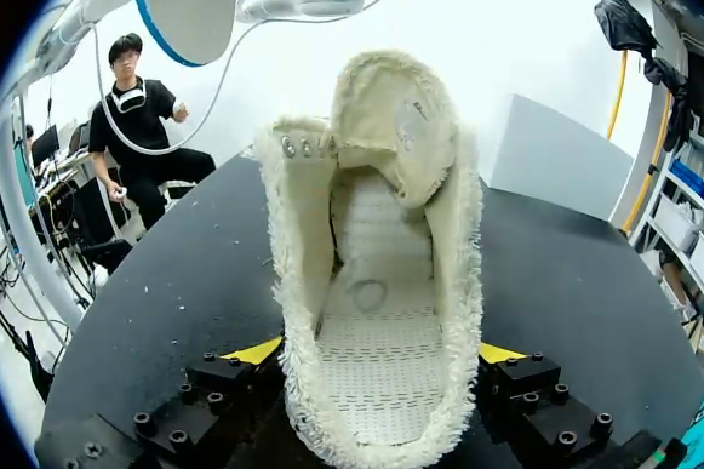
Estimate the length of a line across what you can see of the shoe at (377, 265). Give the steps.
Real size ≈ 7.4 cm
Edges: (277, 277), (480, 254)
Size in the image = √((480 - 277)² + (277 - 254)²) = 204 px
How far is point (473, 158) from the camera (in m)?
0.094
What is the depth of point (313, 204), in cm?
13.3
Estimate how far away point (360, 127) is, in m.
0.140
